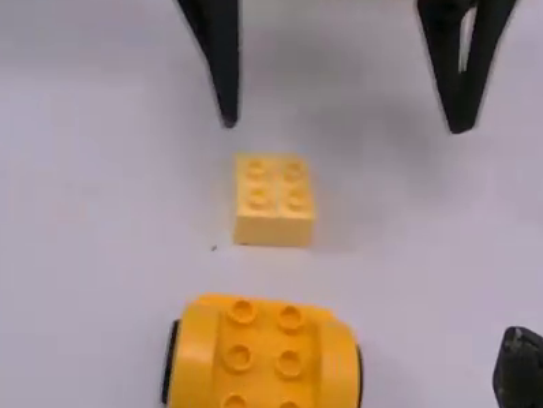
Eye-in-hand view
How wide is the yellow block at x=276, y=213 where the fingers would close on it? Tell me briefly. -> To grasp the yellow block at x=276, y=213, the gripper must open about 1.2 inches.
How far is the yellow block at x=276, y=213 from where the picture was taken? Tell me briefly. -> The depth of the yellow block at x=276, y=213 is 8.5 inches.
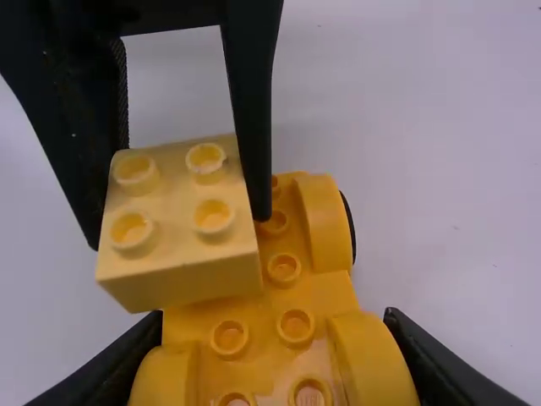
How wide is the block at x=179, y=241 where the fingers would close on it? Tell me briefly. -> To grasp the block at x=179, y=241, the gripper must open about 1.3 inches.
How far is the block at x=179, y=241 from where the picture was taken? Tell me briefly. -> The depth of the block at x=179, y=241 is 2.7 inches.
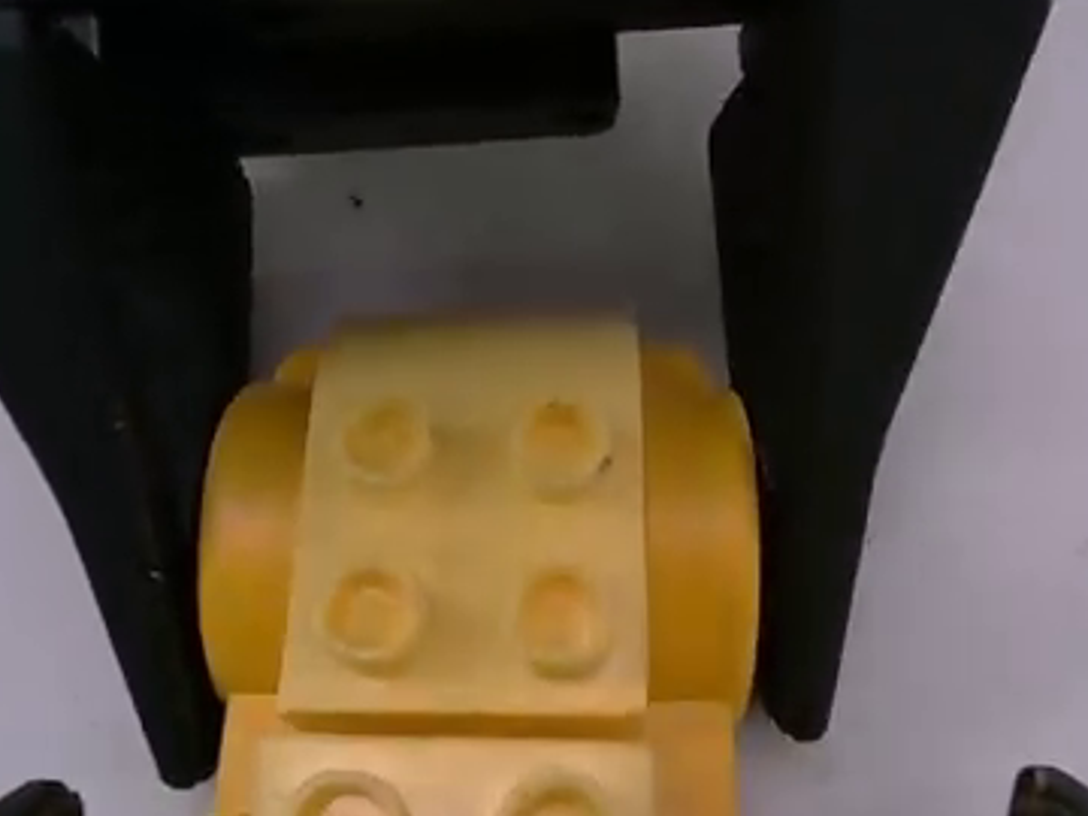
How wide is the pale-yellow plastic block at x=472, y=590 where the fingers would close on it? Tell me briefly. -> To grasp the pale-yellow plastic block at x=472, y=590, the gripper must open about 1.2 inches.
How far is the pale-yellow plastic block at x=472, y=590 from where the picture was taken? Tell me briefly. -> The depth of the pale-yellow plastic block at x=472, y=590 is 4.1 inches.
